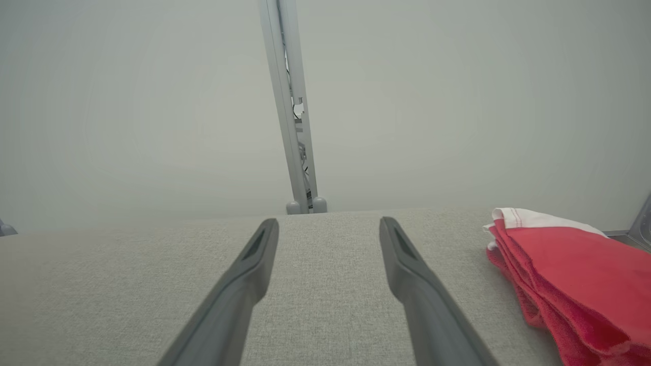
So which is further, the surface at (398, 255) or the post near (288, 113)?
post near (288, 113)

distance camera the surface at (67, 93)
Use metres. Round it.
0.58

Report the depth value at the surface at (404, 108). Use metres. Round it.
0.58

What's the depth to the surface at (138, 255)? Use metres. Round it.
0.33

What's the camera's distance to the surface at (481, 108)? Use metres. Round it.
0.57

